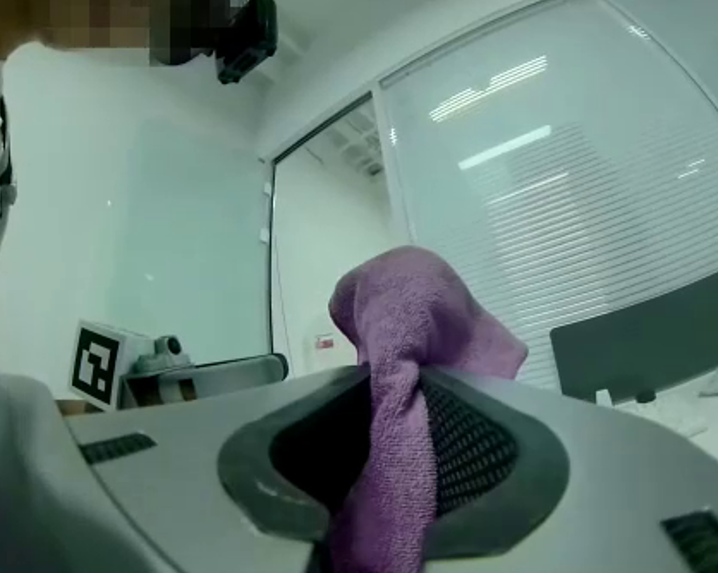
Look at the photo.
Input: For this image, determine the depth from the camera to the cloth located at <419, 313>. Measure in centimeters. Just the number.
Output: 11.6
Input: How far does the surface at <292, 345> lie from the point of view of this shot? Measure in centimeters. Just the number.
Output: 185.6
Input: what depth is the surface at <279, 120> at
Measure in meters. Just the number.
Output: 1.668
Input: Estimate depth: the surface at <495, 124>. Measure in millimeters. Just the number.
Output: 776
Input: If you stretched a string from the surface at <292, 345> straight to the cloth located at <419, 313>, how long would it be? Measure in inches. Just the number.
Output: 73.0
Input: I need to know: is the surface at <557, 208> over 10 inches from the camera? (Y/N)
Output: Y
